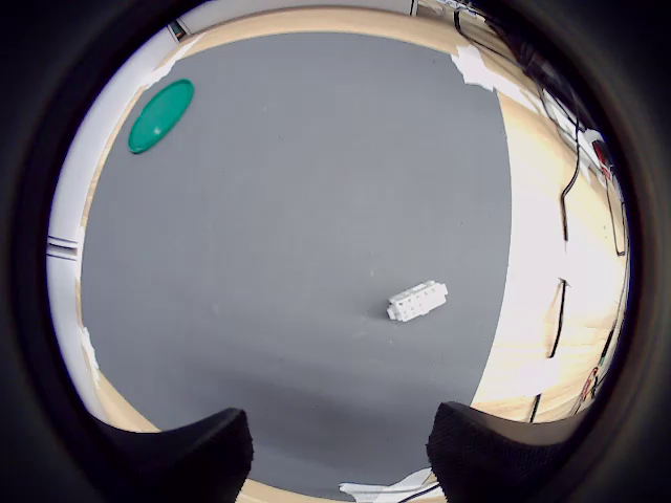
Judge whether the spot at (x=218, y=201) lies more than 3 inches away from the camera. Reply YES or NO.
YES
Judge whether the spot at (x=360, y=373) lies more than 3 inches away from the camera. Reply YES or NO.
YES
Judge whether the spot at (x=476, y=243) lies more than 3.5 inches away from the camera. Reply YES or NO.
YES
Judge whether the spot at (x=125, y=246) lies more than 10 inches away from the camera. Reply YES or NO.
NO
